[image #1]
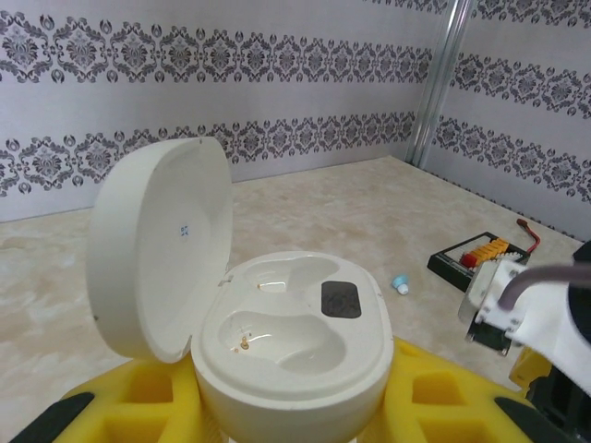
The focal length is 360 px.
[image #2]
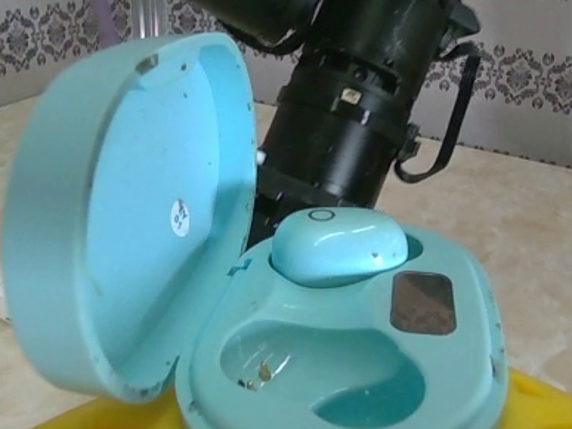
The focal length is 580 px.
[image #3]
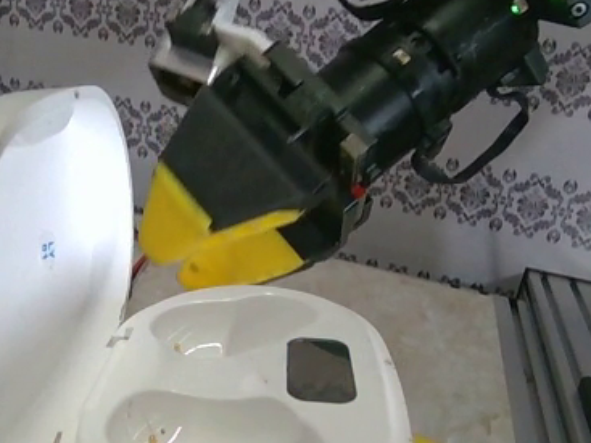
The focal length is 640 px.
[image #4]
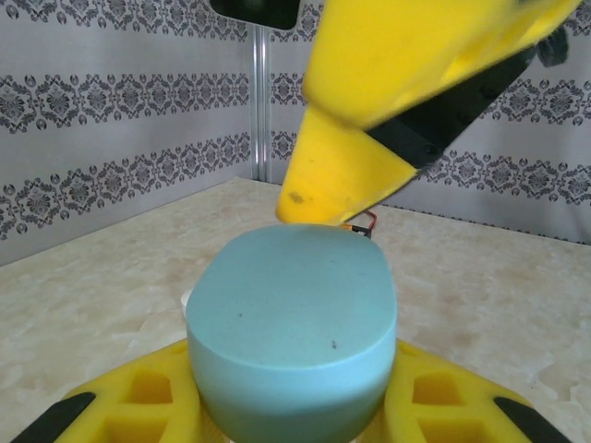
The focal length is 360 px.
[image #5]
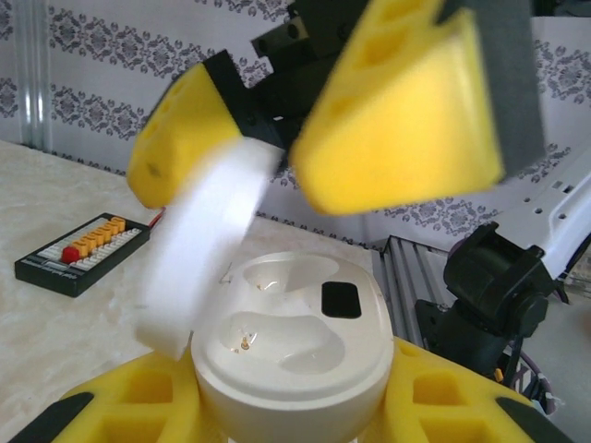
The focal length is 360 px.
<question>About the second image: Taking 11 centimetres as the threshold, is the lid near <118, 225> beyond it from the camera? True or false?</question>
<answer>false</answer>
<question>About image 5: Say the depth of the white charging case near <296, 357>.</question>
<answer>6.6 centimetres</answer>
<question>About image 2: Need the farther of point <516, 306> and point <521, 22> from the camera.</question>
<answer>point <521, 22></answer>
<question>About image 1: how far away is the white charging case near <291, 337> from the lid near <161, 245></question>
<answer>3.3 centimetres</answer>
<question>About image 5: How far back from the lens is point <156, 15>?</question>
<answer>61.3 centimetres</answer>
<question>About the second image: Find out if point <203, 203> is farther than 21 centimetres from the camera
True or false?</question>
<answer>false</answer>
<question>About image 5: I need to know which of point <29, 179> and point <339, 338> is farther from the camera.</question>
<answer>point <29, 179></answer>
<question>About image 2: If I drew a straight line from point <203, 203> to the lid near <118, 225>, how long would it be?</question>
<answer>2.6 centimetres</answer>
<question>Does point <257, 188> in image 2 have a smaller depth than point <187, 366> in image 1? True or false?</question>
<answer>false</answer>
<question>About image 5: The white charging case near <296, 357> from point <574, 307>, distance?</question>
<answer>73.1 centimetres</answer>
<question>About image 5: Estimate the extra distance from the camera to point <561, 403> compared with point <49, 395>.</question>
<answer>12.9 centimetres</answer>
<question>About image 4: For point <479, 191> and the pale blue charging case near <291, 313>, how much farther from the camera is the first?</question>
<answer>63.8 centimetres</answer>
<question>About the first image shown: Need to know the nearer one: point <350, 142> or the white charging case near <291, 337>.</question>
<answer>the white charging case near <291, 337></answer>
